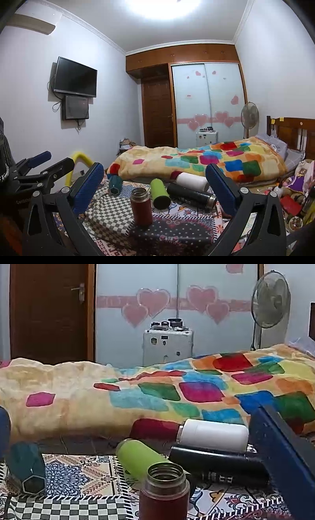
Out of the surface at (x=159, y=381) and the surface at (x=255, y=290), which is closer in? Answer in JSON.
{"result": "surface at (x=159, y=381)"}
Out of the surface at (x=310, y=297) and the surface at (x=171, y=390), which is closer in? Answer in JSON.
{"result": "surface at (x=171, y=390)"}
Out of the surface at (x=184, y=324) and the surface at (x=66, y=353), which is closer in? Answer in JSON.
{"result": "surface at (x=184, y=324)"}
What is the depth value of the surface at (x=19, y=426) in meters? Answer in JSON.
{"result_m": 0.77}
